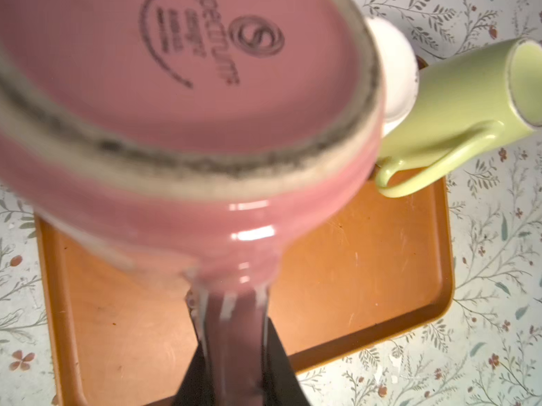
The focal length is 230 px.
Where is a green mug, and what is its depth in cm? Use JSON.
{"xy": [486, 99], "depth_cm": 15.1}
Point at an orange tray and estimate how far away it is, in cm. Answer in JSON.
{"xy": [364, 283], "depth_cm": 23.7}
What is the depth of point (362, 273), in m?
0.237
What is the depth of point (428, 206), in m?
0.263
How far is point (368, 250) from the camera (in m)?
0.239
